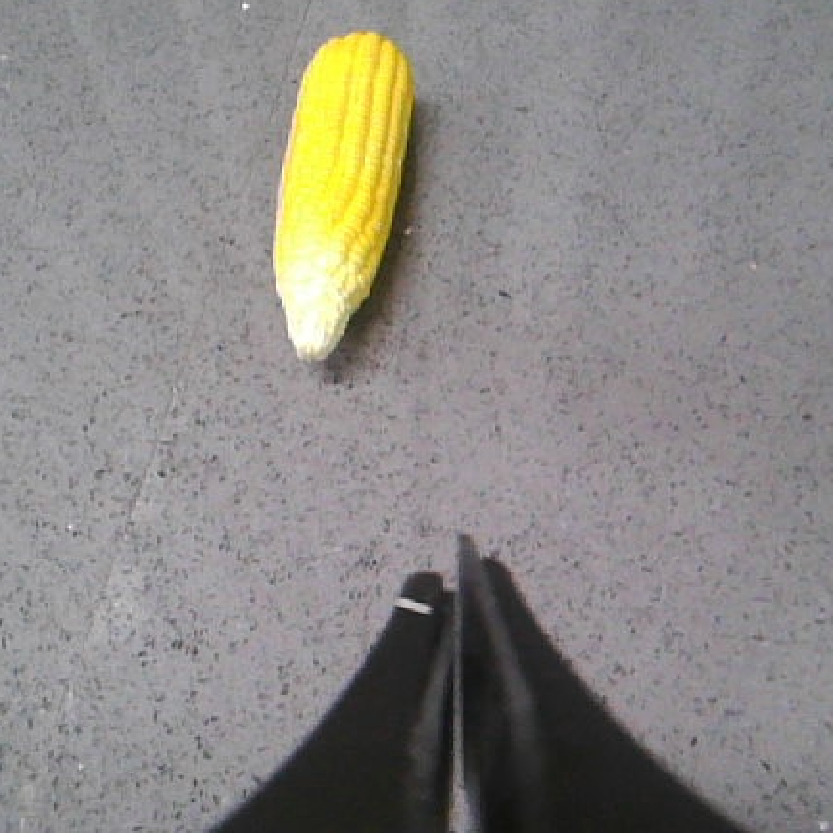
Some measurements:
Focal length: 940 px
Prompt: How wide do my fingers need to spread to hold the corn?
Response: roughly 46 mm

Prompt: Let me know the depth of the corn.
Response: roughly 410 mm

